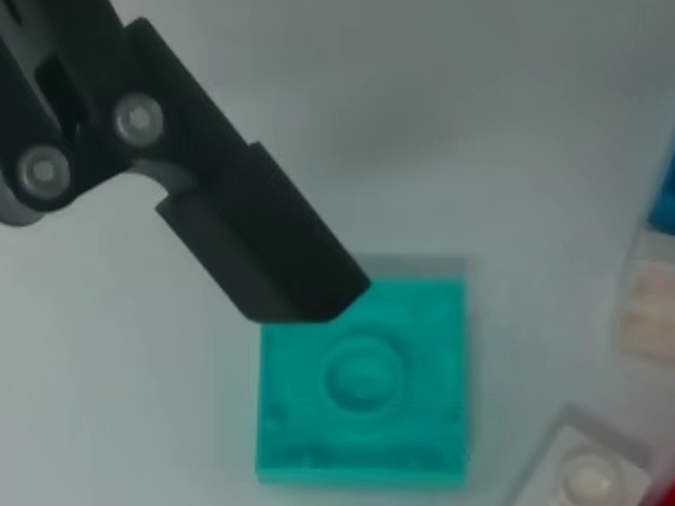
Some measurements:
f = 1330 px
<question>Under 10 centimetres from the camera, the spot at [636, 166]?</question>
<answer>Nope.</answer>
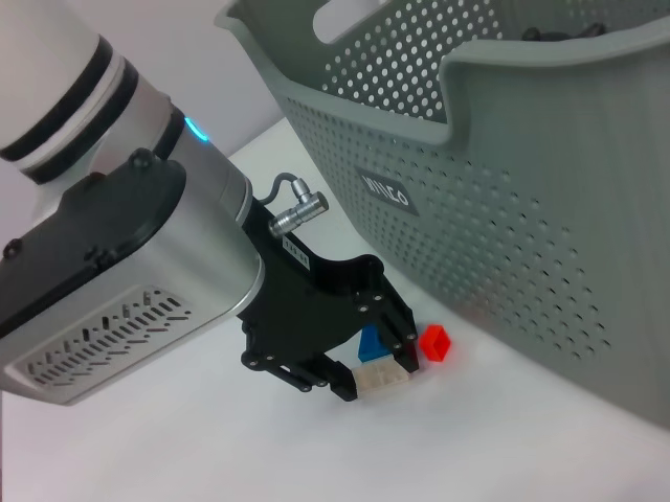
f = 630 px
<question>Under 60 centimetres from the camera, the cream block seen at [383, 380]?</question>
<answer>Yep.</answer>
